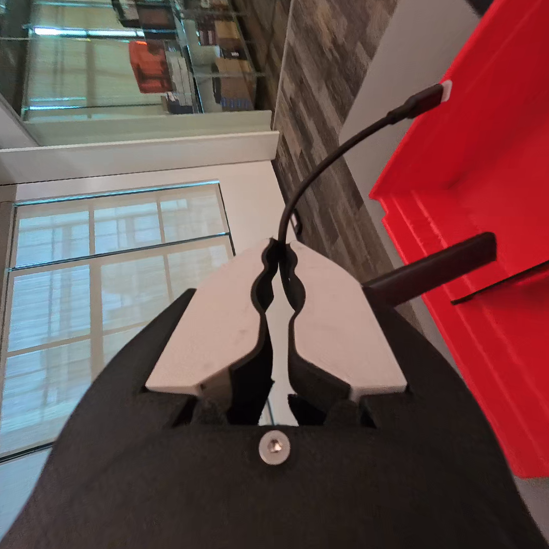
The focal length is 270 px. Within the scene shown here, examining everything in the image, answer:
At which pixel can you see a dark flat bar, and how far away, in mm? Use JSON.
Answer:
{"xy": [429, 272], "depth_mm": 159}

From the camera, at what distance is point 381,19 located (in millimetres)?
1228

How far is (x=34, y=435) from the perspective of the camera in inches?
85.42

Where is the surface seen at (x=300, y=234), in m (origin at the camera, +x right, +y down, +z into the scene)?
(0.299, -0.456, 2.992)

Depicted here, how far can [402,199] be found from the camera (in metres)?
0.30

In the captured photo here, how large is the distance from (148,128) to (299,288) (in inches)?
138.53

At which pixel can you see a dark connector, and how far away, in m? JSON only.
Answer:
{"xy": [425, 103], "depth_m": 0.108}

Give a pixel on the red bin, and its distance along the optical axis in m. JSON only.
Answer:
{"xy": [515, 218], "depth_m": 0.253}

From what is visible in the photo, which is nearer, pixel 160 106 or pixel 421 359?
pixel 421 359

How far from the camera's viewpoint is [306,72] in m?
2.09

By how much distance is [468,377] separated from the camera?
0.23 metres

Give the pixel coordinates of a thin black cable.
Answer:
(313, 177)

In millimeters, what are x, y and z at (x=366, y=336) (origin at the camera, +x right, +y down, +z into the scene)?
(27, 18, 76)

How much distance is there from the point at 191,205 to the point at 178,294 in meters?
1.05

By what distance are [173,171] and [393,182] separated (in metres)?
3.29

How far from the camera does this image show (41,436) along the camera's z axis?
7.127 feet

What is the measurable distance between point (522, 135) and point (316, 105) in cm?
216.4

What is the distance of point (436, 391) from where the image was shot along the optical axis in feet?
0.21

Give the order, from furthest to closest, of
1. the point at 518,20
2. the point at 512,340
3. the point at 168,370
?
the point at 512,340 > the point at 518,20 > the point at 168,370

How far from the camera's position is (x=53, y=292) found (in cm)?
255.3

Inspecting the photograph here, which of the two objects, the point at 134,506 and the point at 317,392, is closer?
the point at 134,506
